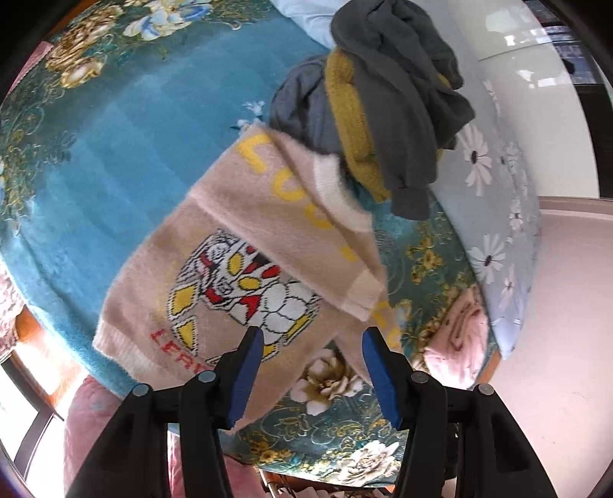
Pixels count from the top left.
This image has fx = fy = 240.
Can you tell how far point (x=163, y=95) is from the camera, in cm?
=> Maybe 24.3 cm.
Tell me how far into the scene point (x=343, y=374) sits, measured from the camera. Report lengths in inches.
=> 16.5 in, roughly.
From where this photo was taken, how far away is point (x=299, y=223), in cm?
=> The camera is 34.3 cm from point (x=299, y=223).
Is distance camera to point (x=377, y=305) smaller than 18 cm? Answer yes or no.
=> no
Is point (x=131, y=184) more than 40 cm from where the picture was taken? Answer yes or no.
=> no
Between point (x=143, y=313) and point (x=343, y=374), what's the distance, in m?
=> 0.365 m
